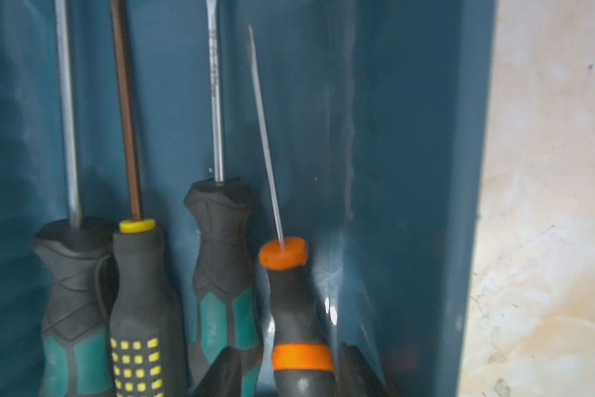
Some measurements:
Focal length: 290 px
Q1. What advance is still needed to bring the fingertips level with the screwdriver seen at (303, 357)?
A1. It's 0.2 in.

